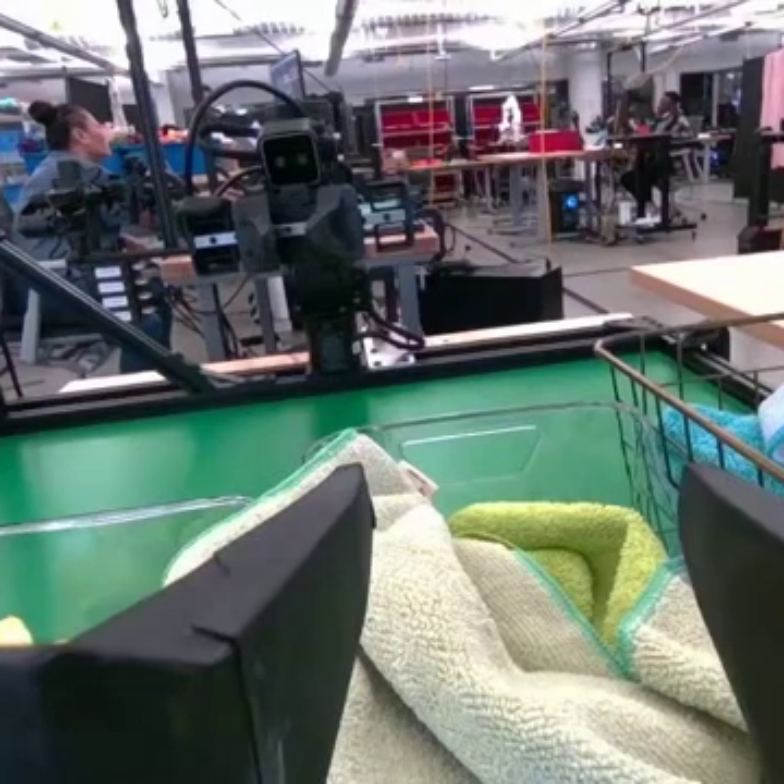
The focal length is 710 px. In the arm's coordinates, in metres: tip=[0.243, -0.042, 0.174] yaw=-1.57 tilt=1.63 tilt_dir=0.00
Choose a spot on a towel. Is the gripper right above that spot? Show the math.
Towel: pixel (497, 695)
Spot straight below the gripper: below the picture
Gap right in the picture ~ -0.005 m
Gap up in the picture ~ 0.040 m
Picture right, in the arm's axes = (cos(yaw), sin(yaw)) = (cos(-1.57), sin(-1.57)) = (0.001, -1.000)
Picture up, in the arm's axes = (-sin(yaw), cos(yaw)) = (1.000, 0.001)
Move = gap right * picture right + gap up * picture up = -0.005 * (0.001, -1.000) + 0.040 * (1.000, 0.001) = (0.040, 0.005) m
Target = tip + move = (0.243, -0.042) + (0.040, 0.005) = (0.283, -0.037) m
Length of the move = sqrt(0.040**2 + 0.005**2) = 0.040 m
Lined up (within 0.02 m)? 0.040 >= 0.02, so no
